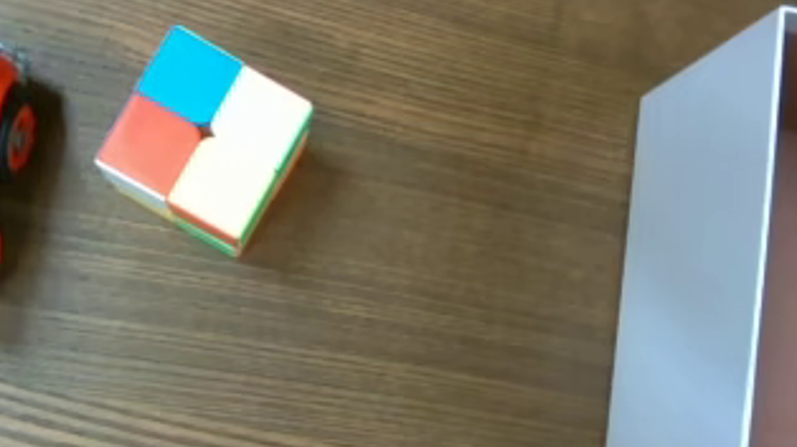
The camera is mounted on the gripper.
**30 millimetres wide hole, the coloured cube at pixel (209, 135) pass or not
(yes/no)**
no

